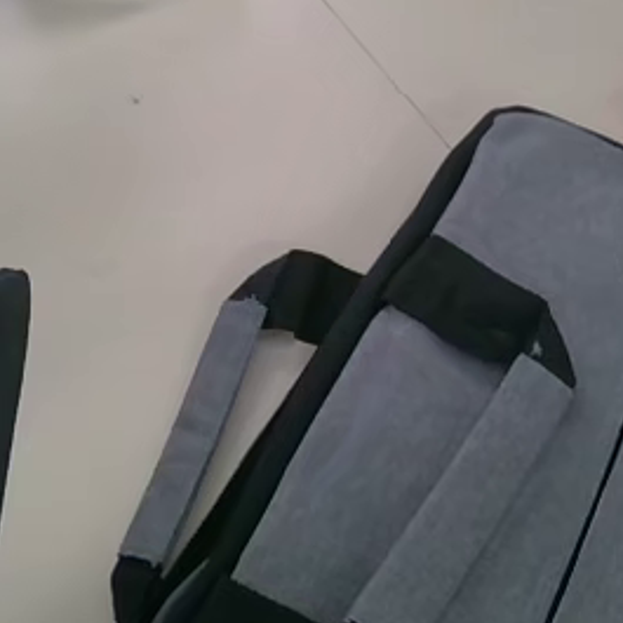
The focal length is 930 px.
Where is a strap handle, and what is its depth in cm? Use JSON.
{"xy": [295, 295], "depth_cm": 34.0}
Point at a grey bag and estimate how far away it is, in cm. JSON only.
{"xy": [461, 565], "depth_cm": 24.3}
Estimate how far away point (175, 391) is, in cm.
32.8
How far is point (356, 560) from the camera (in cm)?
24.5
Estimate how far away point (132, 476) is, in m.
0.307
